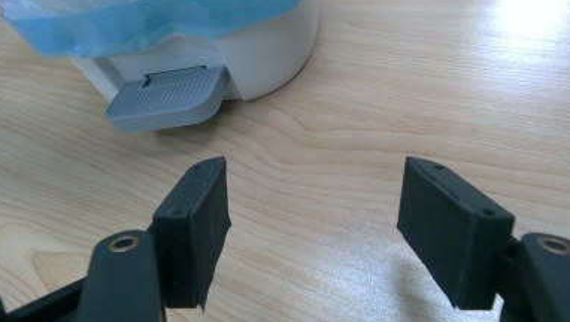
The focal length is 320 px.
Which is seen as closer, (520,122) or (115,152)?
(520,122)

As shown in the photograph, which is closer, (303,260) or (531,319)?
(531,319)

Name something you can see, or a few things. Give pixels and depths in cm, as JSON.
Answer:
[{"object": "grey pedal", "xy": [167, 97], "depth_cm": 17.6}]

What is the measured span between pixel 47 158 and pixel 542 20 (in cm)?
32.7

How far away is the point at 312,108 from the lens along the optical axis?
0.624 feet

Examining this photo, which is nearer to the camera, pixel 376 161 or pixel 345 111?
pixel 376 161

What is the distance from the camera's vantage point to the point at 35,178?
207 mm

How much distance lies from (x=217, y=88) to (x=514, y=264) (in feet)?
0.494

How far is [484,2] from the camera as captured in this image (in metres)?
0.218

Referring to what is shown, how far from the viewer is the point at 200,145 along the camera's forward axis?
192 millimetres

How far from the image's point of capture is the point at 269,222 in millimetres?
148

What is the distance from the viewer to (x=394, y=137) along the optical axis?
0.163 metres

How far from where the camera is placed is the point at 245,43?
172mm

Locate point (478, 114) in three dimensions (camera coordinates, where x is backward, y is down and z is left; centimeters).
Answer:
(-16.1, -2.3, -9.7)

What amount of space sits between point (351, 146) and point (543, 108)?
93 mm

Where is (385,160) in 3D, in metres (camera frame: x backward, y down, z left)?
(-0.156, 0.000, -0.049)

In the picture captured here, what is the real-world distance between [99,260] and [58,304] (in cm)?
1.2

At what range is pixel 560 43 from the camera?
178 mm
